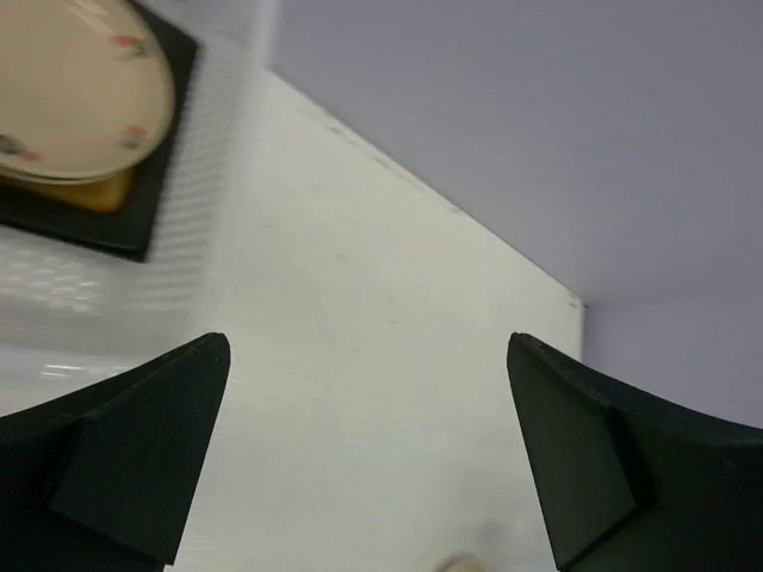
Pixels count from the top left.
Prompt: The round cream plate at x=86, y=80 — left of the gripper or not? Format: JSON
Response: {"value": true}

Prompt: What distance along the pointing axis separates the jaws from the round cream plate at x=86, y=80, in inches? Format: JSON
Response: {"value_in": 9}

